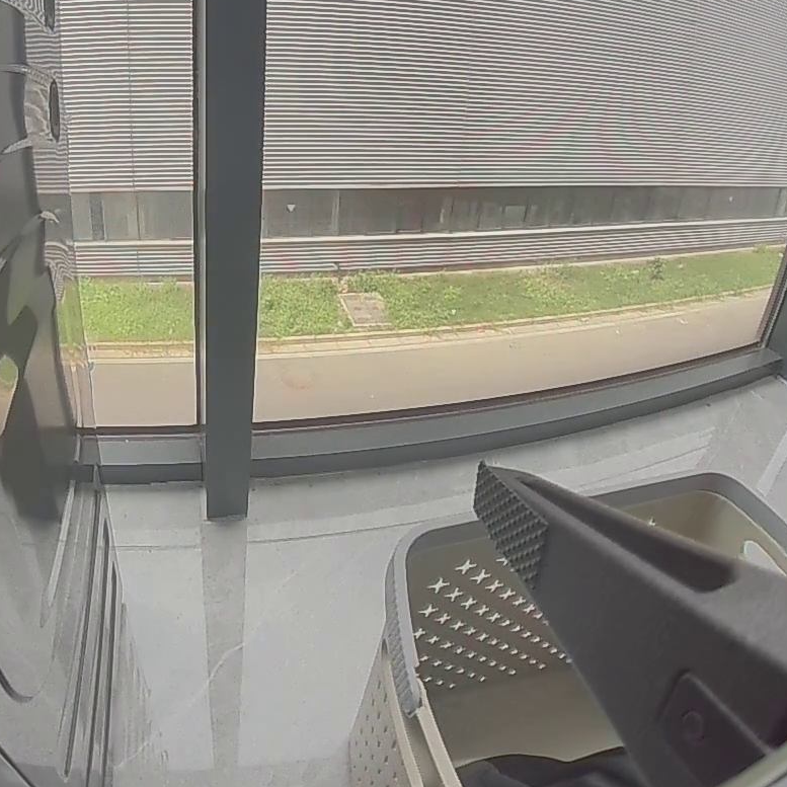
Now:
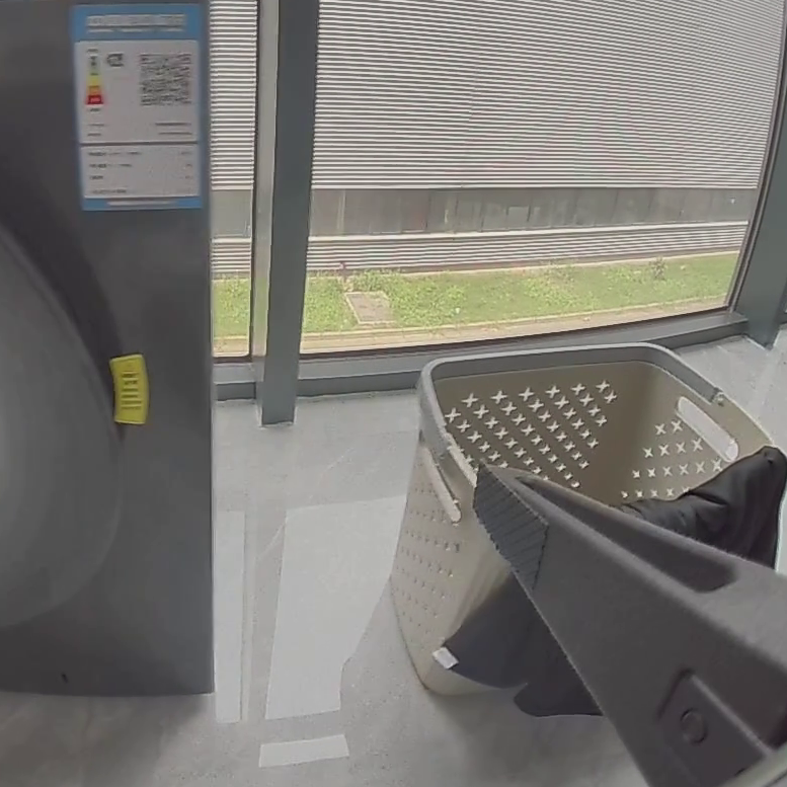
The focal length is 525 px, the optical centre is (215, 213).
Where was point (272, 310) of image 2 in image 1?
[212, 391]
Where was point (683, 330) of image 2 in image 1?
[712, 376]
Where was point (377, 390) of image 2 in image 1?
[351, 469]
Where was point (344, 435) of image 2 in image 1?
[309, 533]
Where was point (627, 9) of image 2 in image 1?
[661, 0]
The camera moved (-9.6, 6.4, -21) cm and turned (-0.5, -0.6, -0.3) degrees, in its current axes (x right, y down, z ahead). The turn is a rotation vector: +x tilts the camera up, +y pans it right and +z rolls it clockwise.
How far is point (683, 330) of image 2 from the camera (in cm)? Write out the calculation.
Same point in image 1: (712, 376)
Lens distortion: too large to triangulate
Estimated depth ≈ 111.0 cm
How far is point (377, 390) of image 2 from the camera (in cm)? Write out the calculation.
Same point in image 1: (351, 469)
Lens distortion: too large to triangulate
Estimated depth ≈ 105.2 cm
